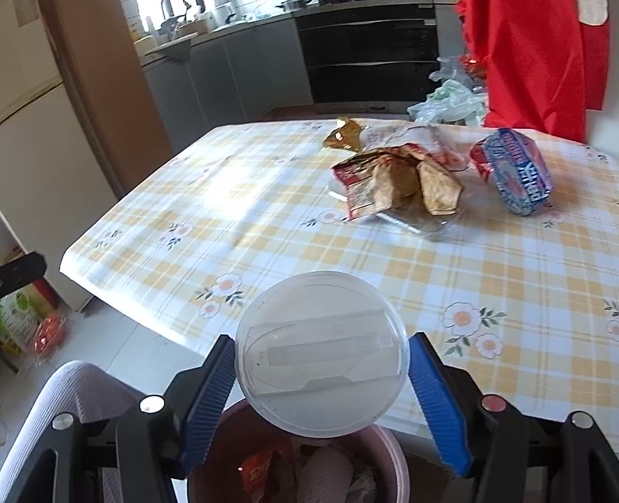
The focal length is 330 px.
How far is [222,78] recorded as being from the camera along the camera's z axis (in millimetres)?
1739

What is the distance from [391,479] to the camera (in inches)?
12.58

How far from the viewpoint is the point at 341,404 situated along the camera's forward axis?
111 mm

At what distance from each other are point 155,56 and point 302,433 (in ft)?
5.631

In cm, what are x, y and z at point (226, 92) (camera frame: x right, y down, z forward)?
(-51.6, -97.9, 180.0)

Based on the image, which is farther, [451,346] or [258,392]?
[451,346]

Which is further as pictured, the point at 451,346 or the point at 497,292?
the point at 497,292

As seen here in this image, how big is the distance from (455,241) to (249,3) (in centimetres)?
291.6

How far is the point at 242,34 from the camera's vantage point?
1785 millimetres

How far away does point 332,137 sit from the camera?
555mm

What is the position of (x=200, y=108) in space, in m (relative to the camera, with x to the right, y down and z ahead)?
(-0.618, -0.803, 1.638)

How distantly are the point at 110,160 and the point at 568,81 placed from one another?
151.8 centimetres

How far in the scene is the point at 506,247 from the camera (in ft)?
1.093

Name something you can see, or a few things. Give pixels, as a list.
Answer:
- clear round lid [322,352]

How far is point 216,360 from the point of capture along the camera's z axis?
9.9 centimetres

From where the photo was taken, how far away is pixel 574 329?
9.21 inches

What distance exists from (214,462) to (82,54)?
139.4 cm

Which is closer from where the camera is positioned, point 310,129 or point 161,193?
point 161,193
